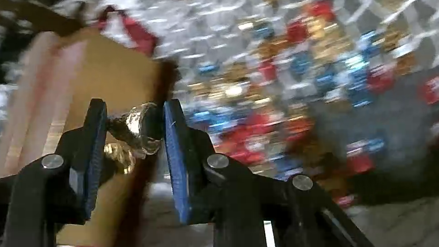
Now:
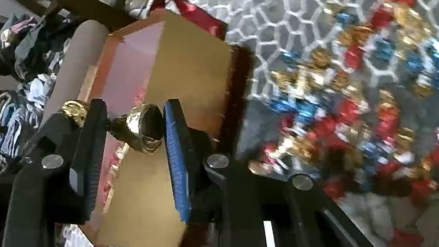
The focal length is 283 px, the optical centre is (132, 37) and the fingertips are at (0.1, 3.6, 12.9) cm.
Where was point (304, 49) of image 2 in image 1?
[222, 62]
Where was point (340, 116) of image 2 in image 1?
[253, 127]
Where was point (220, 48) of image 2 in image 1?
[144, 62]
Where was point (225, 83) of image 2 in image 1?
[148, 95]
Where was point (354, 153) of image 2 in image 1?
[266, 164]
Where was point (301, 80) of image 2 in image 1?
[218, 92]
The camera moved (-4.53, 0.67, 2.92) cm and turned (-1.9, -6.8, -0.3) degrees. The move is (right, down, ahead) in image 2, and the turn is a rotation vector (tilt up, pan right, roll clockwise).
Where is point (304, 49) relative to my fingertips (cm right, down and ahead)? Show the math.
Match in image 1: (222, 62)
Lens distortion: too large to triangulate
Depth ≈ 26.4 cm
Right of the camera ≈ 18.5 cm
Down from the camera ≈ 1.2 cm
Offset = (right, down, depth) - fingertips = (18.5, 1.2, 26.4) - (0.1, 3.6, 12.9) = (18.4, -2.4, 13.5) cm
Between the fingers? no
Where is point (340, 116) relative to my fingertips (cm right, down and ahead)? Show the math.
Match in image 1: (253, 127)
Lens distortion: too large to triangulate
Depth ≈ 18.6 cm
Right of the camera ≈ 17.7 cm
Down from the camera ≈ 6.7 cm
Offset = (right, down, depth) - fingertips = (17.7, 6.7, 18.6) - (0.1, 3.6, 12.9) = (17.6, 3.1, 5.7) cm
Between the fingers? no
